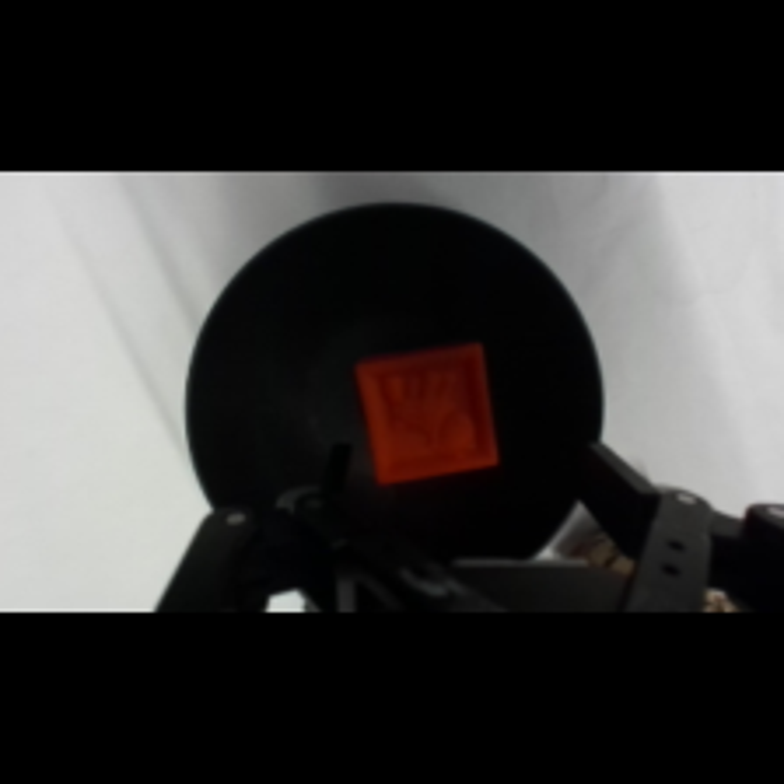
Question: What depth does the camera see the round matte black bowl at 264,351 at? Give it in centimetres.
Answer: About 21.1 cm.

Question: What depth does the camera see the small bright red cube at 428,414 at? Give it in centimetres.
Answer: About 19.1 cm.

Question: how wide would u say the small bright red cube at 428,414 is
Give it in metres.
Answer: That'd be about 0.057 m.

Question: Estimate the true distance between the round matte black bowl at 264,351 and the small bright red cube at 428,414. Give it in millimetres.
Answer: 88 mm or so.

